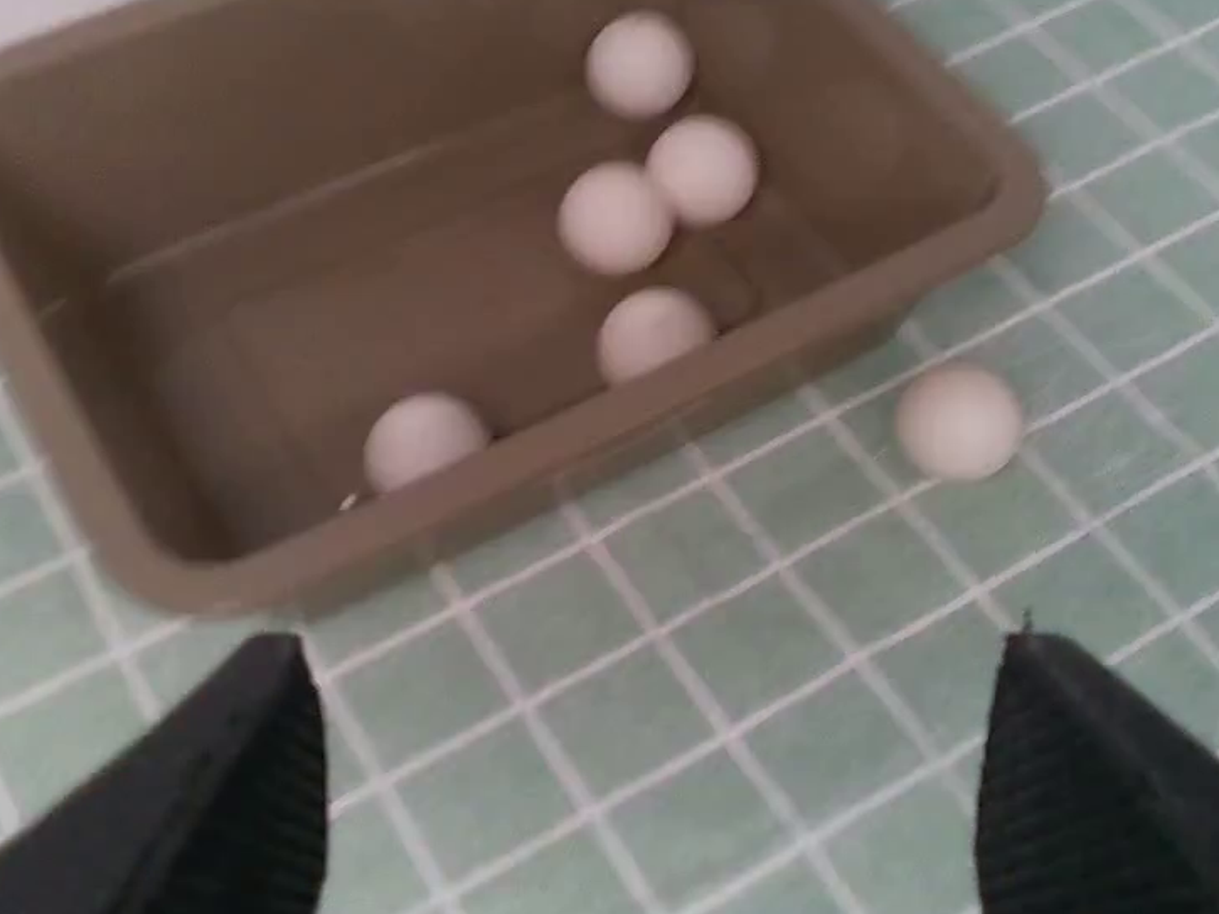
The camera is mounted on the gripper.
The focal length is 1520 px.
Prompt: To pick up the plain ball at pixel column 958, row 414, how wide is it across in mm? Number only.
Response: 40

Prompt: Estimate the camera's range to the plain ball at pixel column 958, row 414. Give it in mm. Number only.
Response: 484

